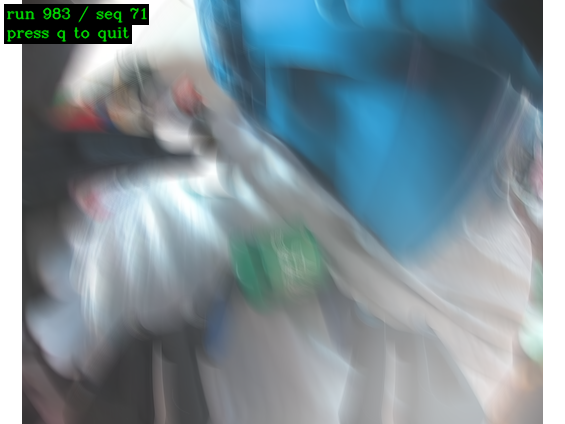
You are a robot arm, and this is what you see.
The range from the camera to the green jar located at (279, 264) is 10 cm.
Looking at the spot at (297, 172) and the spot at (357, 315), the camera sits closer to the spot at (357, 315).
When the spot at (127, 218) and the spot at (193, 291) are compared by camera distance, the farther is the spot at (127, 218).
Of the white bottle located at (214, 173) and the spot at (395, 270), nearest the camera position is the spot at (395, 270).
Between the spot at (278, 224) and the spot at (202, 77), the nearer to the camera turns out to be the spot at (278, 224).
